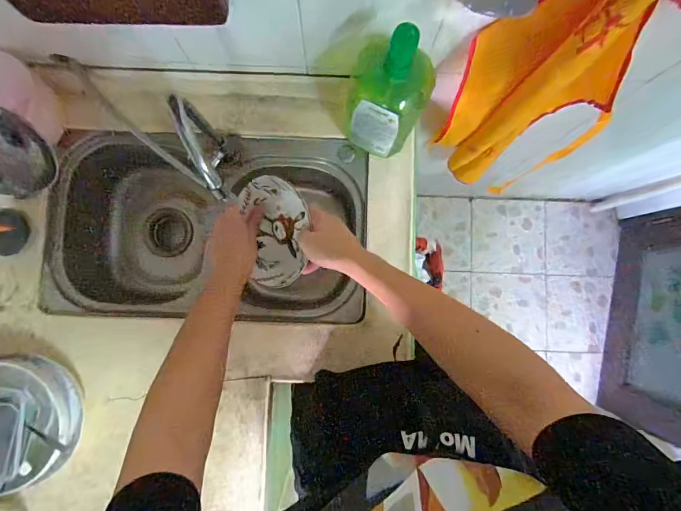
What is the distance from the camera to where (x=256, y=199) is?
0.62m

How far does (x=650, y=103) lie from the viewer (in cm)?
120.7

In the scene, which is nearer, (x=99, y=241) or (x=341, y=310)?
(x=341, y=310)

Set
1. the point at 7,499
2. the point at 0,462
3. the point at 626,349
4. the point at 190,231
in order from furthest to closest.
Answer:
1. the point at 626,349
2. the point at 190,231
3. the point at 7,499
4. the point at 0,462

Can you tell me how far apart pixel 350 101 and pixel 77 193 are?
1.892 ft

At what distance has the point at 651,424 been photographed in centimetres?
129.0

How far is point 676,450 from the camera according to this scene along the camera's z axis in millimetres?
1229

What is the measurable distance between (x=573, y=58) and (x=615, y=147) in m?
1.18

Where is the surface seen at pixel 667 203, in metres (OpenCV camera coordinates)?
(1.134, -0.181, 1.306)

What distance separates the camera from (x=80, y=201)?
0.76 metres

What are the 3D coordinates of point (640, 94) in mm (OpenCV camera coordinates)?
(974, -524, 1227)

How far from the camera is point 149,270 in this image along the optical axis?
0.83m

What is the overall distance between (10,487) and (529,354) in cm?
76.3

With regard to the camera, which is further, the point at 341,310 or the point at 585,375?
the point at 585,375

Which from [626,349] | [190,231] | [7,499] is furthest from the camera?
[626,349]

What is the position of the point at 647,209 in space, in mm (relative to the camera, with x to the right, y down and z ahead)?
(1115, -167, 1370)

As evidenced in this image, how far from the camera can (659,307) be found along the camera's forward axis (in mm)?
1248

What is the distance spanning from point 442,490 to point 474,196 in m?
1.29

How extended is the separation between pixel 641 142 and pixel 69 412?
174.0cm

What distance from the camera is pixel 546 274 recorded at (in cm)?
150.4

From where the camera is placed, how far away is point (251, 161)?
0.72 metres

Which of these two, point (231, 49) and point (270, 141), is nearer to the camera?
point (231, 49)

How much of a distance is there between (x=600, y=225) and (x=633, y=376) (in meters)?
0.57
